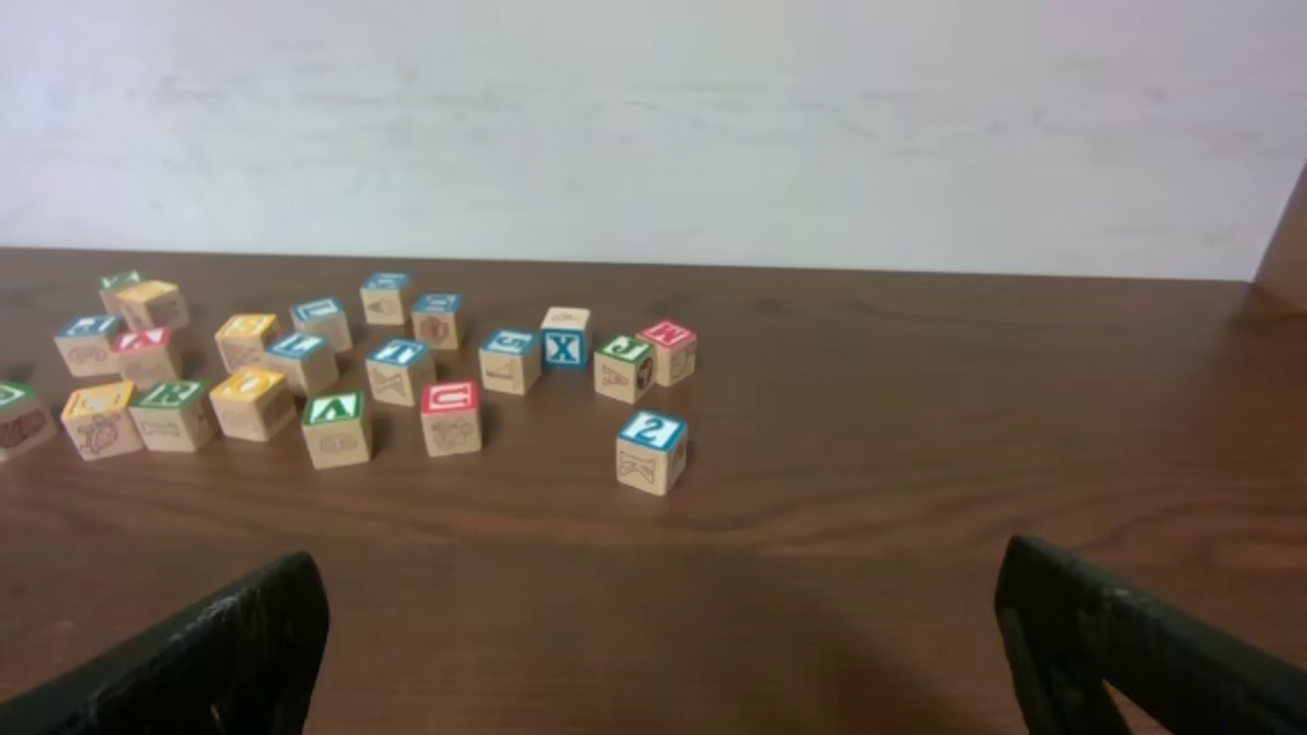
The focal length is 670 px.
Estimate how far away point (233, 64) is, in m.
0.54
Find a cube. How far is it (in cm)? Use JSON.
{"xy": [650, 437], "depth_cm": 34.5}
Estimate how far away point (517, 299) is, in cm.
55.3
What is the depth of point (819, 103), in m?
0.55
